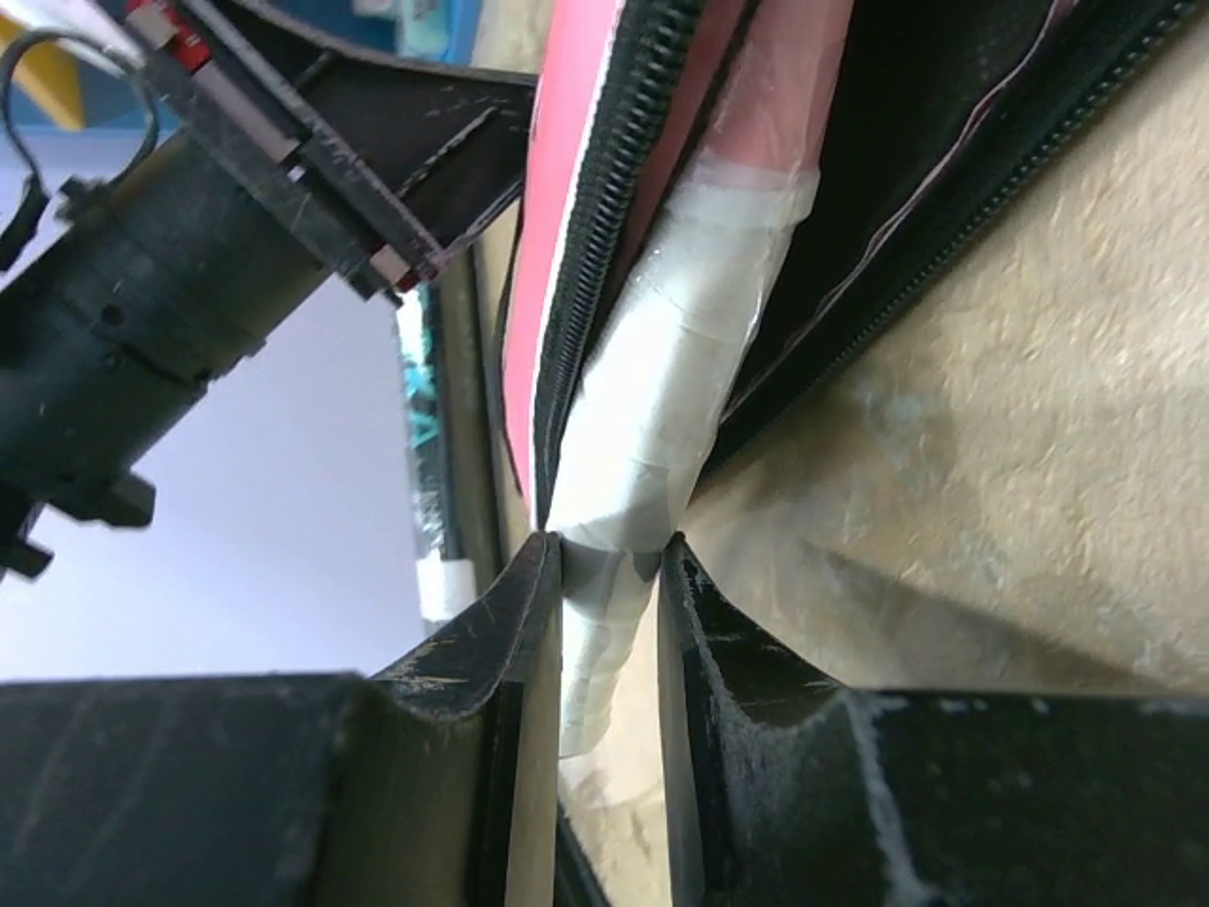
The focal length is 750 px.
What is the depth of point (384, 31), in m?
0.526
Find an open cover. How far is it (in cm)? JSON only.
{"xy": [569, 210], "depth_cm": 9.6}
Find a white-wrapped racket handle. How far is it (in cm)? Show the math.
Location: (662, 378)
Edge pixels: (601, 338), (730, 388)
Apparent size = √((730 - 601)² + (388 - 338)²) = 138 px
True size ≈ 2.0 cm
Distance from the camera = focal length · true size / apparent size = 750 · 2.0 / 138 = 10.9 cm
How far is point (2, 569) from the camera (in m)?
0.223
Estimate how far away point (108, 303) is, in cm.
20.0
